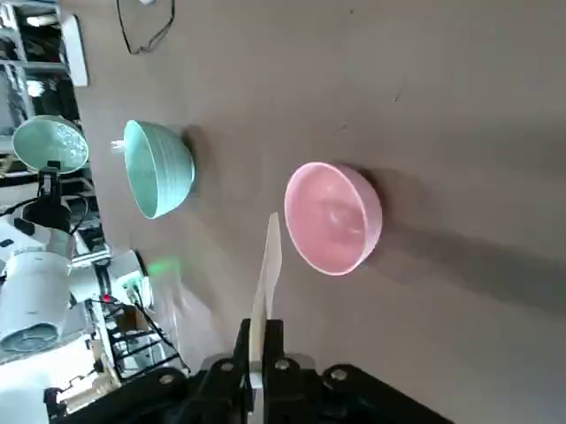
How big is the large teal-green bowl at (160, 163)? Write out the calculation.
True size ≈ 17.0 cm
Edge pixels: (151, 123), (169, 211)
Size in the image = √((169 - 151)² + (211 - 123)²) = 90 px
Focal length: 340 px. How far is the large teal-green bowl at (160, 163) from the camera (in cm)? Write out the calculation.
Depth = focal length · true size / size in the image = 340 · 17.0 / 90 = 64.2 cm
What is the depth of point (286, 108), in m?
0.444
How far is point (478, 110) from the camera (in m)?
0.268
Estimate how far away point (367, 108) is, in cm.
34.8
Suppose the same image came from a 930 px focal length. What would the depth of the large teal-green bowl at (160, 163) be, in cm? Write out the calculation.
Depth = focal length · true size / size in the image = 930 · 17.0 / 90 = 175.7 cm
